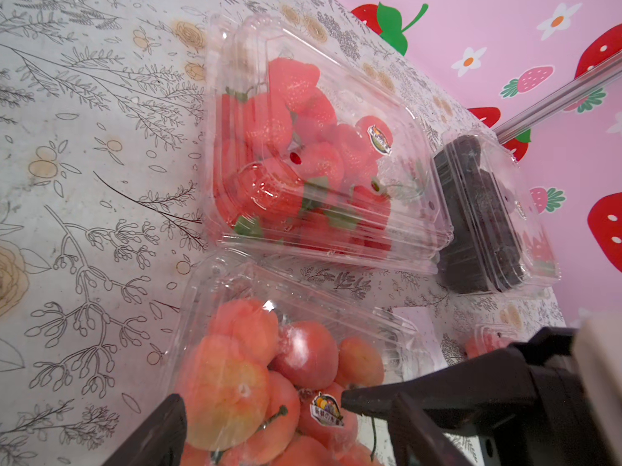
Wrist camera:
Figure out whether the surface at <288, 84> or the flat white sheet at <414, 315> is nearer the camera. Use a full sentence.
Of the flat white sheet at <414, 315> and the surface at <288, 84>, nearest the camera position is the surface at <288, 84>.

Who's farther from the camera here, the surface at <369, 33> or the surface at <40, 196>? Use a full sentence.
Between the surface at <369, 33> and the surface at <40, 196>, the object deeper in the scene is the surface at <369, 33>.

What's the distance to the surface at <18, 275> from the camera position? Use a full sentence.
The estimated depth of the surface at <18, 275> from the camera is 0.127 metres.

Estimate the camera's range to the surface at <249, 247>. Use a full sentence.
Seen from the camera, the surface at <249, 247> lies at a depth of 0.206 metres.

